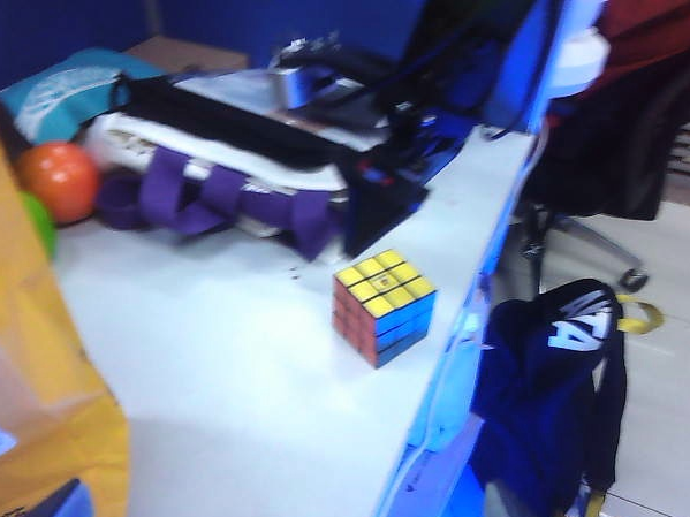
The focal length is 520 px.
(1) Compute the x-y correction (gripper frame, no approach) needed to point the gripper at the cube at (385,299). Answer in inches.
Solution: 1.7 inches right / 4.7 inches down
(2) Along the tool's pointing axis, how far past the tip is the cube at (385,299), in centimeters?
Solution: 26.0 centimeters
